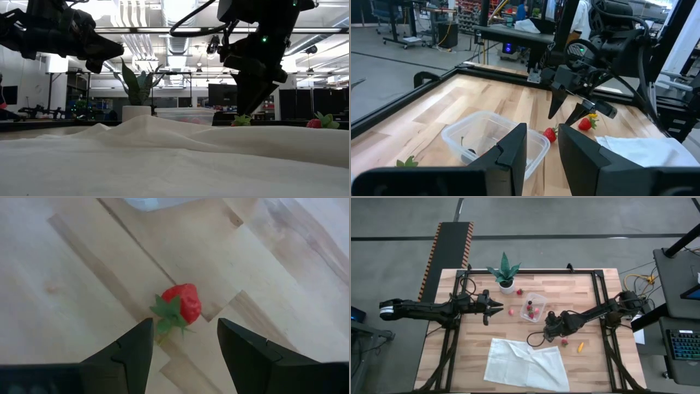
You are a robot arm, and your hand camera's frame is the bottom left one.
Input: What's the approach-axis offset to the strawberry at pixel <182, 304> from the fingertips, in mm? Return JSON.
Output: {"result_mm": 18}
